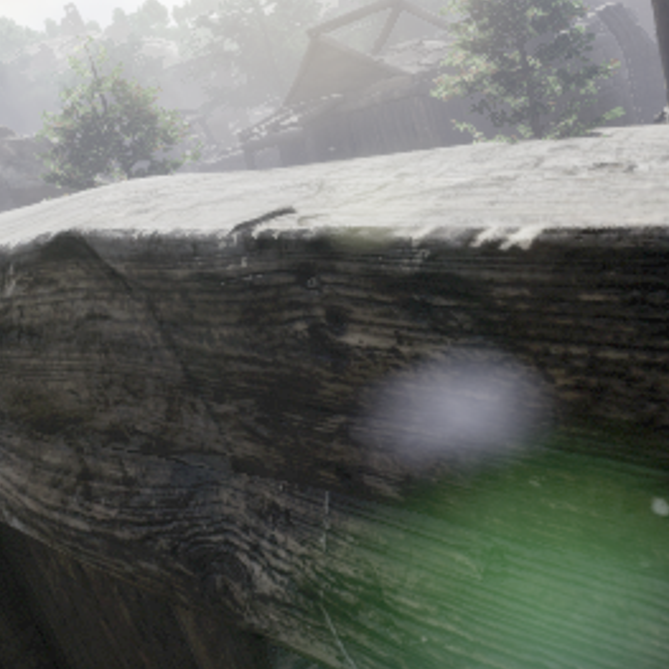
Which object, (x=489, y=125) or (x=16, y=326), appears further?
(x=489, y=125)

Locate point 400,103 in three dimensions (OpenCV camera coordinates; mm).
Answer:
(2635, -9015, 30894)

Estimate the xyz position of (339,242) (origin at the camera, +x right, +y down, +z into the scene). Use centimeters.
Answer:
(1, -10, 87)

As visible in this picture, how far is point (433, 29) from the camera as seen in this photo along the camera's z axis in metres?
51.6

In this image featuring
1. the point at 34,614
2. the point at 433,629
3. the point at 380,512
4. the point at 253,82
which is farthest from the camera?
the point at 253,82

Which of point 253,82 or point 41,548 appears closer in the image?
point 41,548

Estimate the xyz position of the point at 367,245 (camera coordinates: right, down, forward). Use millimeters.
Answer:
(37, -95, 845)

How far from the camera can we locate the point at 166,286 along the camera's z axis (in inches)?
45.6

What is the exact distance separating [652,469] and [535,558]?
21cm

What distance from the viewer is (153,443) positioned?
142 centimetres

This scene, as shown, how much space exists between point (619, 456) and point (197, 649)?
1.57 meters

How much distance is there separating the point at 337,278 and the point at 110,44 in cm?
7070

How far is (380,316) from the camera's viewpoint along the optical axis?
89 centimetres

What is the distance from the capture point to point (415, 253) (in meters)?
0.80

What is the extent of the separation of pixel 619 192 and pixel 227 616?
1001 millimetres

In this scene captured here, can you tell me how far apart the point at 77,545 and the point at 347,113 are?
109 feet

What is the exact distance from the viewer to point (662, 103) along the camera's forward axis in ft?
90.7

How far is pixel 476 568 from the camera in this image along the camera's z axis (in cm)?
95

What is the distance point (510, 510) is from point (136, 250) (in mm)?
623

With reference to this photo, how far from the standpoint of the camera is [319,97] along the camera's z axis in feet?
113

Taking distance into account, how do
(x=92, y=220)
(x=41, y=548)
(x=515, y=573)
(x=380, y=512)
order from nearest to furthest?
(x=515, y=573)
(x=380, y=512)
(x=92, y=220)
(x=41, y=548)

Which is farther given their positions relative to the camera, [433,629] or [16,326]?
[16,326]

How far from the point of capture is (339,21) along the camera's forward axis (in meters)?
32.9
